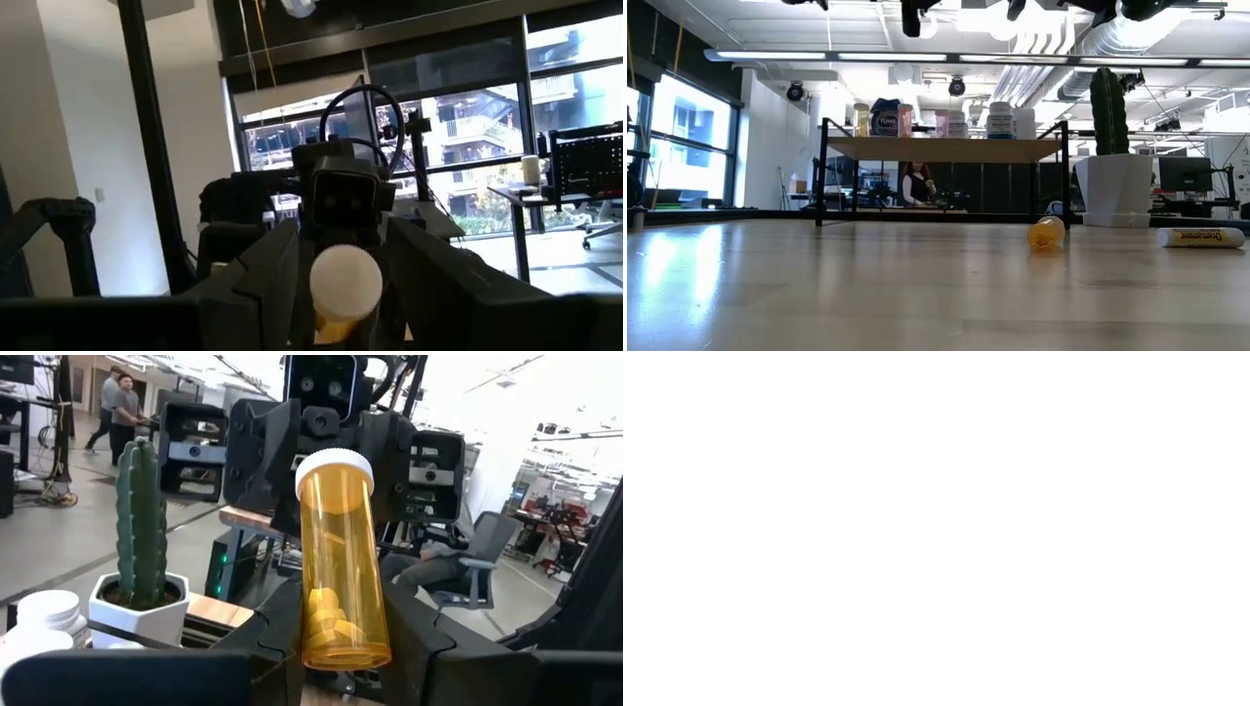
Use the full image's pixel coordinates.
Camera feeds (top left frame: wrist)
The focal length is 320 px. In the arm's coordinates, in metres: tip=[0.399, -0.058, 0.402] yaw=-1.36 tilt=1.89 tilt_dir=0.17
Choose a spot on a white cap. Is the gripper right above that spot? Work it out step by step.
White cap: pixel (345, 284)
Spot straight below the gripper: (353, 282)
Gap right in the picture: about -0.003 m
Gap up in the picture: about 0.003 m
Picture right, in the arm's axes = (cos(yaw), sin(yaw)) = (cos(-1.36), sin(-1.36)) = (0.209, -0.978)
Picture up, in the arm's axes = (-sin(yaw), cos(yaw)) = (0.978, 0.209)
Move = gap right * picture right + gap up * picture up = -0.003 * (0.209, -0.978) + 0.003 * (0.978, 0.209) = (0.002, 0.004) m
Target = tip + move = (0.399, -0.058) + (0.002, 0.004) = (0.401, -0.054) m
Distance to move = sqrt(0.002^2 + 0.004^2) = 0.004 m
Lined up (within 0.02 m)? 0.004 < 0.02, so yes
